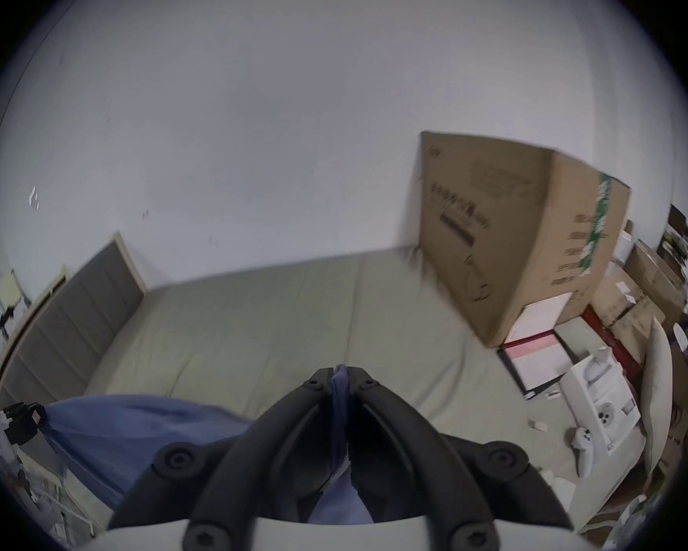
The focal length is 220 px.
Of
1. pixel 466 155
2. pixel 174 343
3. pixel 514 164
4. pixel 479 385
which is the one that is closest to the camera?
pixel 514 164

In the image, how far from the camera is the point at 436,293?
2.295 ft

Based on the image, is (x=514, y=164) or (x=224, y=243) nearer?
(x=514, y=164)

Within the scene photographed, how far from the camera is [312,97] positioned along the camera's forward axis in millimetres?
611

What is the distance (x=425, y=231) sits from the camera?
878 mm

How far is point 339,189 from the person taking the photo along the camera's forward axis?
819 millimetres

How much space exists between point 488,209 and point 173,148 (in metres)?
1.104

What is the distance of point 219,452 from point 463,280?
2.295 ft

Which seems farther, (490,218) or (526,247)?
(490,218)

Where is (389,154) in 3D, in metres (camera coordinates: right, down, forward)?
(0.176, -0.461, 0.757)

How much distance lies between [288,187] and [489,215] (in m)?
0.687

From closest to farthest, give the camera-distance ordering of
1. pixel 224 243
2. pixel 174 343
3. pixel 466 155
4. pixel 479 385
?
pixel 479 385 < pixel 466 155 < pixel 174 343 < pixel 224 243

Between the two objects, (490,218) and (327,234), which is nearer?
(490,218)

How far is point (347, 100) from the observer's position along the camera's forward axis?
2.063 ft

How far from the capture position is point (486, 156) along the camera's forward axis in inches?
15.97

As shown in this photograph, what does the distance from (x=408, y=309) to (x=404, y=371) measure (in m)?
0.222

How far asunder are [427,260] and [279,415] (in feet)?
2.910

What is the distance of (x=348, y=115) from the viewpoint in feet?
2.174

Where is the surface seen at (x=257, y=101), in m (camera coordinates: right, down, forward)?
(-0.302, -0.622, 0.591)

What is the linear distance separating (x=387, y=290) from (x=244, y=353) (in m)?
0.496

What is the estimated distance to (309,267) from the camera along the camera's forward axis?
914 millimetres

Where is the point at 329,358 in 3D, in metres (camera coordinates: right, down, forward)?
(-0.036, 0.210, 0.538)

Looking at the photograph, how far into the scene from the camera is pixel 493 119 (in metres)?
0.637
